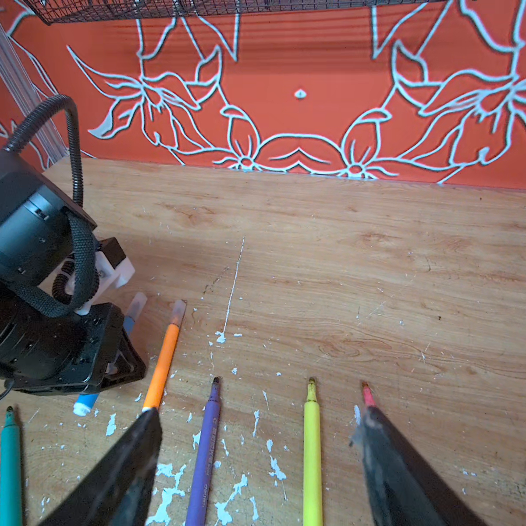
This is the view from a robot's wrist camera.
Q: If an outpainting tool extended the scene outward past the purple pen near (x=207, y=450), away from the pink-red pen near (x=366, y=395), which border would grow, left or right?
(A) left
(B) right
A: A
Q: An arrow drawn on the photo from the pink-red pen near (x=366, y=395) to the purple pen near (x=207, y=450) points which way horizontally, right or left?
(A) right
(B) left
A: B
